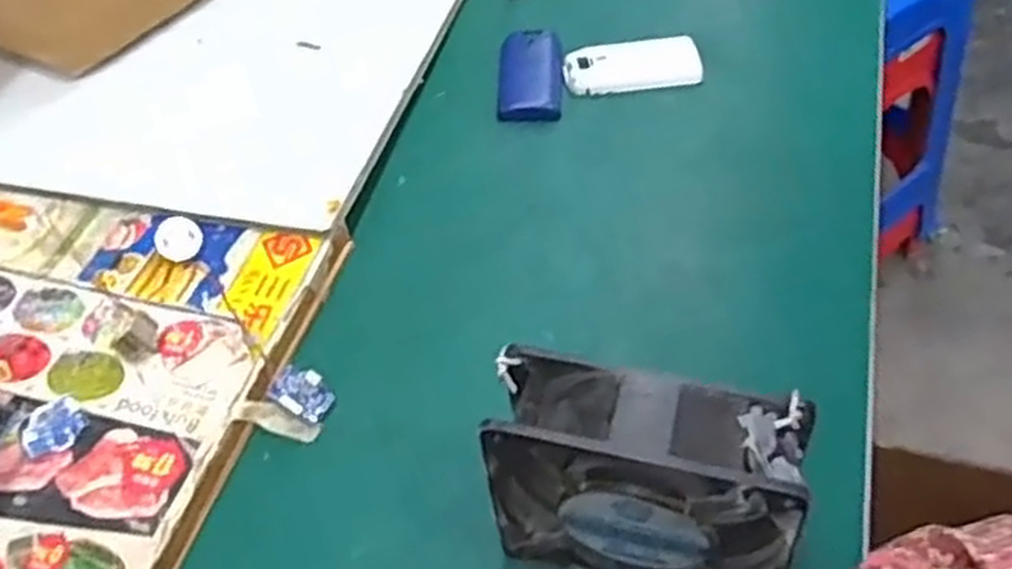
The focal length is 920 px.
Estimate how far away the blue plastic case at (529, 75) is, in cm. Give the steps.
Edge pixels: (529, 30), (529, 121)
Physical size ≈ 6.5 cm
Size in pixels = 121 - 30 = 91 px
Distance from the camera = focal length × physical size / size in pixels = 920 × 6.5 / 91 = 65.7 cm
